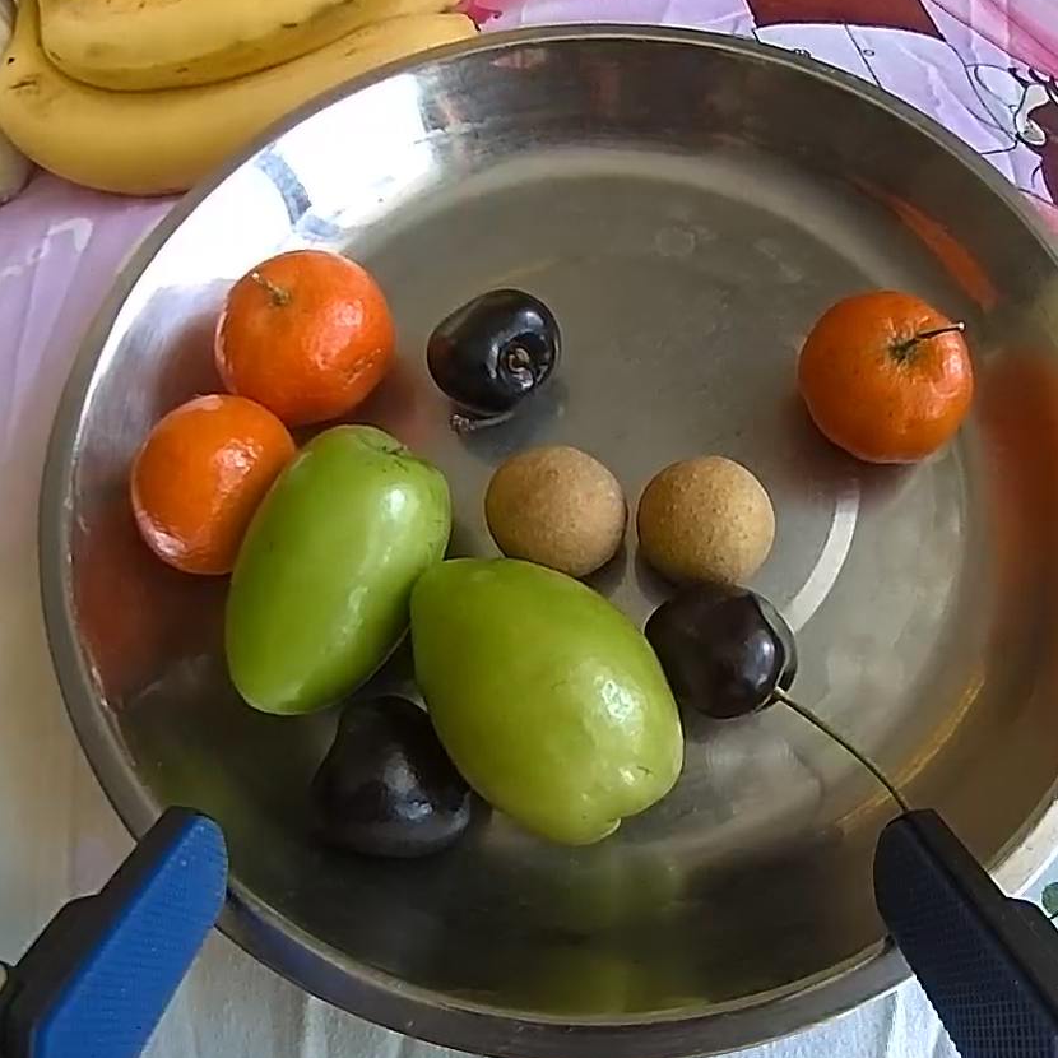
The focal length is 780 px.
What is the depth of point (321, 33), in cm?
19.1
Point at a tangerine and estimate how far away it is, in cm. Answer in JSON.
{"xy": [306, 332], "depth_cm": 15.0}
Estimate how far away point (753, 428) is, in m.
0.167
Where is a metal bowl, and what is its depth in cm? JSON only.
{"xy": [688, 194], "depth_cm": 18.8}
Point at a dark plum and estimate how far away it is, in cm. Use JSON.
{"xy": [390, 792], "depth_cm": 12.8}
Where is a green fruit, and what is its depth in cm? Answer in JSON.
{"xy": [546, 695], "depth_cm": 11.7}
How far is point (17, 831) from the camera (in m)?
0.144
